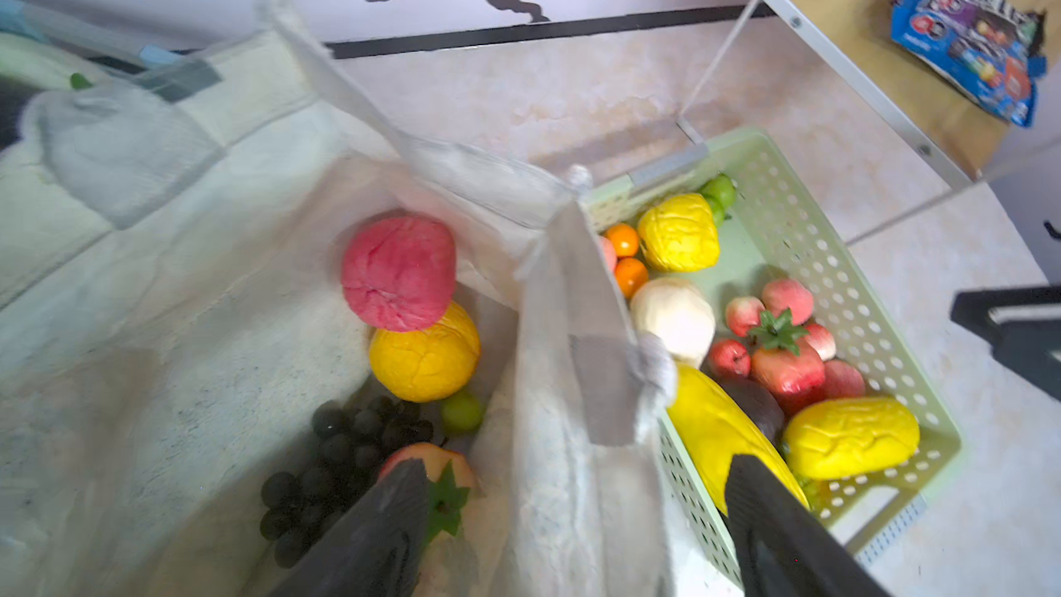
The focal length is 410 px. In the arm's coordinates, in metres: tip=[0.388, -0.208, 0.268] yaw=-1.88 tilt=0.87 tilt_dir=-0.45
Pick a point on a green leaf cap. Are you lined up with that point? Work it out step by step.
Green leaf cap: at (446, 504)
Spot straight below the gripper: (538, 461)
Offset right in the picture: about -0.046 m
Offset up in the picture: about -0.027 m
Picture right, in the arm's axes = (cos(yaw), sin(yaw)) = (cos(-1.88), sin(-1.88)) = (-0.304, -0.953)
Picture up, in the arm's axes = (-sin(yaw), cos(yaw)) = (0.953, -0.304)
Move = offset right * picture right + offset up * picture up = -0.046 * (-0.304, -0.953) + (-0.027) * (0.953, -0.304) = (-0.012, 0.052) m
Goal = tip + move = (0.388, -0.208) + (-0.012, 0.052) = (0.376, -0.156) m
Length of the move = sqrt((-0.012)^2 + 0.052^2) = 0.053 m
Lined up (within 0.02 m)? 0.053 >= 0.02, so no
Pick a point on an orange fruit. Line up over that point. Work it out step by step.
Orange fruit: at (423, 353)
Spot straight below the gripper: (538, 461)
Offset right in the picture: about -0.068 m
Offset up in the picture: about 0.056 m
Picture right, in the arm's axes = (cos(yaw), sin(yaw)) = (cos(-1.88), sin(-1.88)) = (-0.304, -0.953)
Picture up, in the arm's axes = (-sin(yaw), cos(yaw)) = (0.953, -0.304)
Move = offset right * picture right + offset up * picture up = -0.068 * (-0.304, -0.953) + 0.056 * (0.953, -0.304) = (0.074, 0.048) m
Goal = tip + move = (0.388, -0.208) + (0.074, 0.048) = (0.462, -0.160) m
Length of the move = sqrt(0.074^2 + 0.048^2) = 0.088 m
Lined up before moving (within 0.02 m)? 0.088 >= 0.02, so no
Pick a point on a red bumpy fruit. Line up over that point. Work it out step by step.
Red bumpy fruit: at (399, 272)
Spot straight below the gripper: (538, 461)
Offset right in the picture: about -0.075 m
Offset up in the picture: about 0.088 m
Picture right, in the arm's axes = (cos(yaw), sin(yaw)) = (cos(-1.88), sin(-1.88)) = (-0.304, -0.953)
Picture up, in the arm's axes = (-sin(yaw), cos(yaw)) = (0.953, -0.304)
Move = offset right * picture right + offset up * picture up = -0.075 * (-0.304, -0.953) + 0.088 * (0.953, -0.304) = (0.107, 0.045) m
Goal = tip + move = (0.388, -0.208) + (0.107, 0.045) = (0.495, -0.163) m
Length of the move = sqrt(0.107^2 + 0.045^2) = 0.116 m
Lined up before moving (within 0.02 m)? 0.116 >= 0.02, so no
